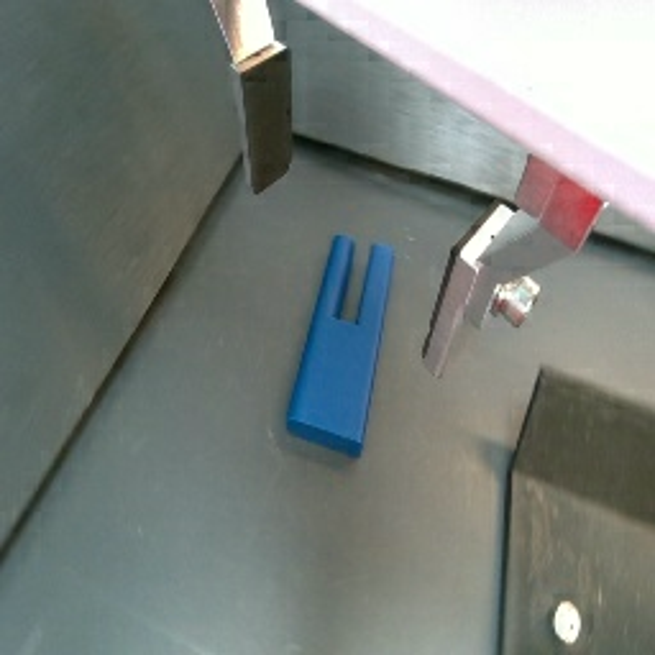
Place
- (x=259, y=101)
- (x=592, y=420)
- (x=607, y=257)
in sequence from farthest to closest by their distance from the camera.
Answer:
(x=607, y=257) > (x=592, y=420) > (x=259, y=101)

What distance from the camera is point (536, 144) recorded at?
67 millimetres

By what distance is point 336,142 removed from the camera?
0.30 m

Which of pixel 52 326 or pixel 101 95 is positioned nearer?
pixel 52 326

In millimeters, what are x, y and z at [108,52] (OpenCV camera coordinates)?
(-121, -119, 226)

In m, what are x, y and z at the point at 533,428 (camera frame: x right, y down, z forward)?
(0.101, 0.035, 0.188)

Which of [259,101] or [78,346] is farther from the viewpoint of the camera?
[78,346]

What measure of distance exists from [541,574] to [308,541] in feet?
0.34

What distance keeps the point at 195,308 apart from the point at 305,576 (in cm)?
13.0

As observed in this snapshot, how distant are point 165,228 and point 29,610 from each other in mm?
156

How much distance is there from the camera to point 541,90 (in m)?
0.06

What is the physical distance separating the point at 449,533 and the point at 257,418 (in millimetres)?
103

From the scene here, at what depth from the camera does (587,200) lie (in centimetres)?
8.3

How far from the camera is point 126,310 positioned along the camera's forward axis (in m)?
0.22

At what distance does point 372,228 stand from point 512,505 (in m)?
0.15

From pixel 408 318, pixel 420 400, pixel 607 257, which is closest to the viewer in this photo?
pixel 420 400

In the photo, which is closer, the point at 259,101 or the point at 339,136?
the point at 259,101

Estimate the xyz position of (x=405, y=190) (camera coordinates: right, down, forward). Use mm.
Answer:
(62, -76, 292)

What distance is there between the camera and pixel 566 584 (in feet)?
0.56

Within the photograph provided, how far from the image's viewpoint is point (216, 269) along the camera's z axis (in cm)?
25.3

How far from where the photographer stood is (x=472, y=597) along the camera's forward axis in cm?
17.4

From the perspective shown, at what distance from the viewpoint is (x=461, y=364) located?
228 millimetres

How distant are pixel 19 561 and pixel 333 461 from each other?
144 millimetres
